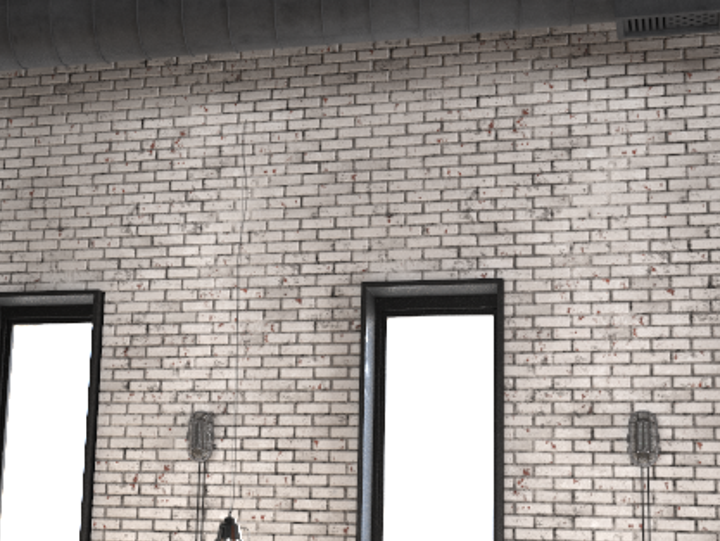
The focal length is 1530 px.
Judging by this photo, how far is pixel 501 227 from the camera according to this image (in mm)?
8867

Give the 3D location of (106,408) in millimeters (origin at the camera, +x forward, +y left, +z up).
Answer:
(9079, 1518, -830)

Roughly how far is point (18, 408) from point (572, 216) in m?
3.60

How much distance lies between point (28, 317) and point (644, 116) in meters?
3.91

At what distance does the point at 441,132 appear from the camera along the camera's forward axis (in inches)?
358

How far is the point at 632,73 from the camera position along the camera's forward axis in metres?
8.93

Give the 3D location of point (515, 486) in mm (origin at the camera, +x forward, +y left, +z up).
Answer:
(8511, -837, -1178)

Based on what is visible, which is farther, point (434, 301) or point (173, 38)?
point (434, 301)

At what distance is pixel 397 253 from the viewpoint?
8.95 meters

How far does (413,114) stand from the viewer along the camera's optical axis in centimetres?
914

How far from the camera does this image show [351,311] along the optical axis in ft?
29.3

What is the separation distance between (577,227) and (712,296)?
81cm

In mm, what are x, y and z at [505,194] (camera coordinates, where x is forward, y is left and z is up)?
(8906, -813, 431)

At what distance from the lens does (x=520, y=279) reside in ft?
28.8

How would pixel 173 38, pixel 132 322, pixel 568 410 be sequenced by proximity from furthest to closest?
pixel 132 322
pixel 568 410
pixel 173 38

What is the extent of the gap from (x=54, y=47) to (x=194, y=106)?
1.56 m

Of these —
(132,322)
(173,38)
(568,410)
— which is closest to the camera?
(173,38)

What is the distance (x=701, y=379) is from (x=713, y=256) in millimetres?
675

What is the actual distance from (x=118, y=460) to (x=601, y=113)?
343 cm

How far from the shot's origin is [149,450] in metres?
8.96

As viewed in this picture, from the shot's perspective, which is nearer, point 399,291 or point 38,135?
point 399,291

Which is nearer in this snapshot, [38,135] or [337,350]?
[337,350]

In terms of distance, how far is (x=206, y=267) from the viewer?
30.1ft
